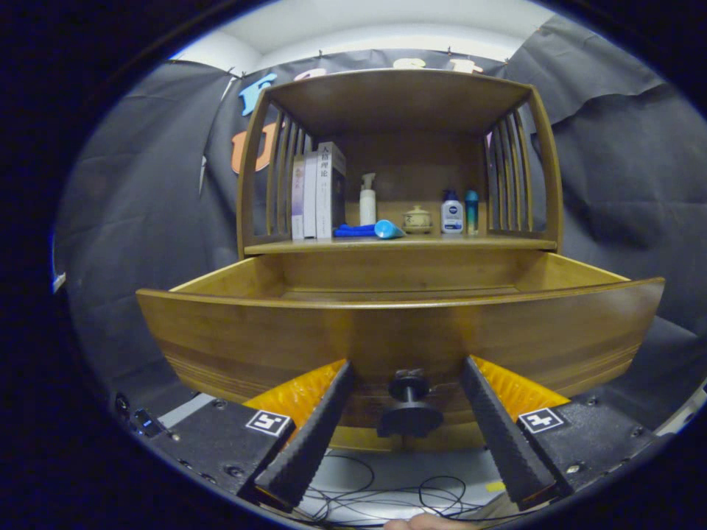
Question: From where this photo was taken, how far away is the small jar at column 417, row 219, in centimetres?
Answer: About 57.8 cm from the camera.

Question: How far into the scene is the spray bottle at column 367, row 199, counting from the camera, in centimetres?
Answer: About 61.3 cm.

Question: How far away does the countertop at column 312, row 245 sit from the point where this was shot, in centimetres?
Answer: About 36.1 cm.

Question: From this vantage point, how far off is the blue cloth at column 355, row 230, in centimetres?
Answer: Looks like 54.4 cm.

